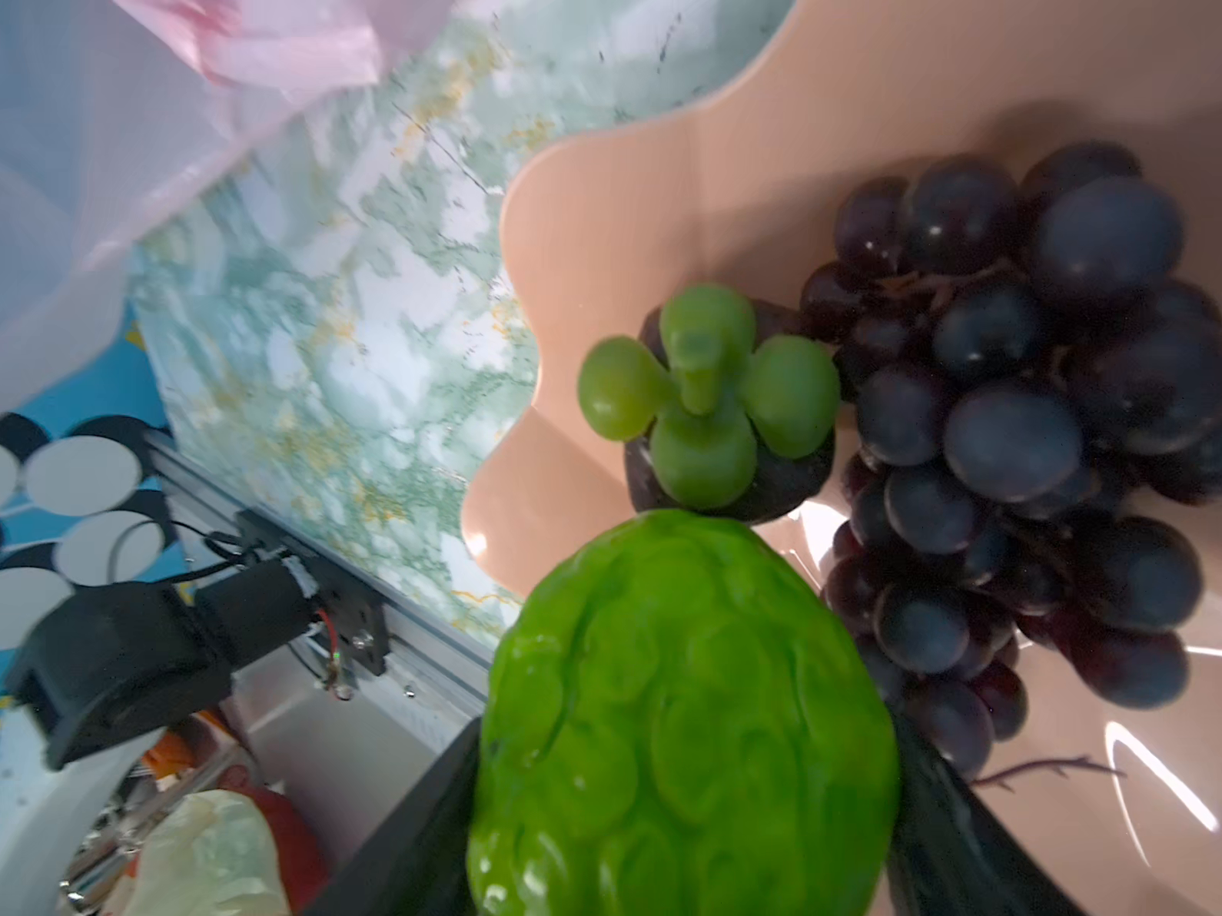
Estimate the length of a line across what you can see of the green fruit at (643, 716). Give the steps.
Actual size ~ 5.7 cm
Opposite edges: (484, 716), (888, 716)
Size in the image = 888 - 484 = 404 px
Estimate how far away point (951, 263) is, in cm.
8.9
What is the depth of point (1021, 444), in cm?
7.7
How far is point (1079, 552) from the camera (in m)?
0.096
